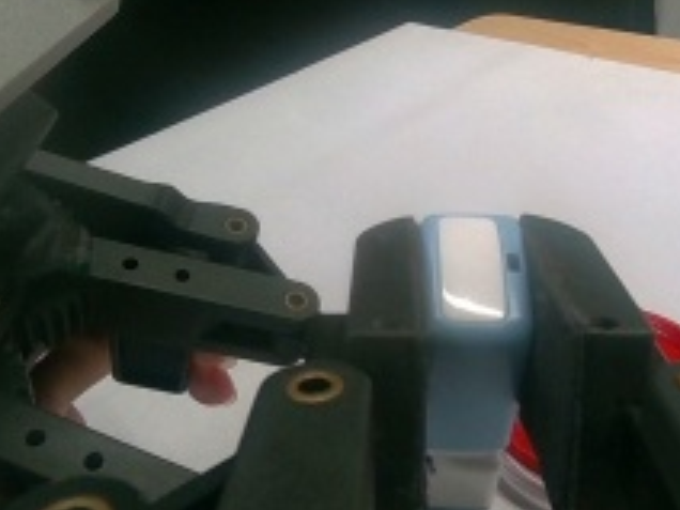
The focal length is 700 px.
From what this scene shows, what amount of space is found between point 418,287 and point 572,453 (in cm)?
2.5

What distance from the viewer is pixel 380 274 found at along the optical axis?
8.4 centimetres

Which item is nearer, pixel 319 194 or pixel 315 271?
pixel 315 271

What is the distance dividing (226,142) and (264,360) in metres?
0.341

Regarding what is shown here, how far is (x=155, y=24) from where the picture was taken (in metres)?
0.684

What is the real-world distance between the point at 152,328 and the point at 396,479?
0.285 ft

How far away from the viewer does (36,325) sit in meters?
0.138

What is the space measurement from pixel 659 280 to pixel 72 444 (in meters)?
0.227

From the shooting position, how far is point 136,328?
0.149m

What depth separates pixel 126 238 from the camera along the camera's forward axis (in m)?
0.151

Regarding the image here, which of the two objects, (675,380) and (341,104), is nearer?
(675,380)

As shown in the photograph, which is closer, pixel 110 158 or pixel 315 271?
pixel 315 271

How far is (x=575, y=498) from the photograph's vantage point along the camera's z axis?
75 mm

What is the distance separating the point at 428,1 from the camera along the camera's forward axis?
0.953m

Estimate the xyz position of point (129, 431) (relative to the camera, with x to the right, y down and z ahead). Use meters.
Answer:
(-0.078, 0.066, 0.271)

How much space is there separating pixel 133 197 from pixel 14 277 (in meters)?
0.029

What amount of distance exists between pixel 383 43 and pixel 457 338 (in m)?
0.531

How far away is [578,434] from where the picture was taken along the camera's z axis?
0.074 m

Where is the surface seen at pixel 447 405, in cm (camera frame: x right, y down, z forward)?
(1.4, 2.0, 9.0)

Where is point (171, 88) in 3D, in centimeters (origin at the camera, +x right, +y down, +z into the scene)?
(-16.2, -16.3, 69.1)

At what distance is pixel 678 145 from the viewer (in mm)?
347

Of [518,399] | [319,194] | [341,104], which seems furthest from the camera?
[341,104]

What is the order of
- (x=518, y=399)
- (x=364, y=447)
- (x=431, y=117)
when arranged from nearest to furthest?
(x=364, y=447) → (x=518, y=399) → (x=431, y=117)
